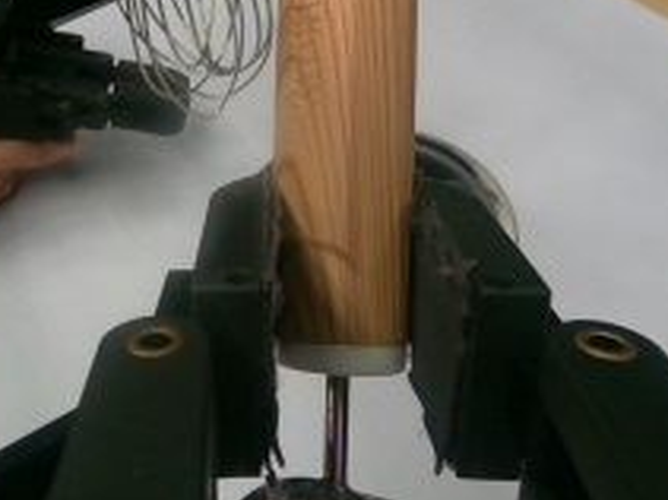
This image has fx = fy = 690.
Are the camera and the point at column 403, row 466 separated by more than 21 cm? Yep
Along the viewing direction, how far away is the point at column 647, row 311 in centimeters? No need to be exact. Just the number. 33
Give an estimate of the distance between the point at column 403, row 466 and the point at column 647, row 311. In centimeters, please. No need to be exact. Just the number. 13
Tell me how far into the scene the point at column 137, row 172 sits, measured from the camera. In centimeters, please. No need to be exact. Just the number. 40
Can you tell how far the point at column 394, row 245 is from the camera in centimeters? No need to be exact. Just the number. 10
